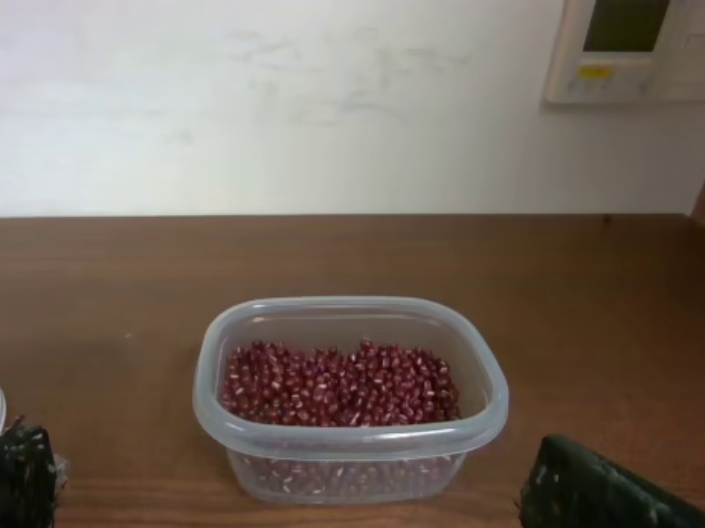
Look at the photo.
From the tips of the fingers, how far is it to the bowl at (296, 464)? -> ~15.8 centimetres
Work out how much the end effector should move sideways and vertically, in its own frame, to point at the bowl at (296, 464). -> 0.1 centimetres to the left, 11.4 centimetres down
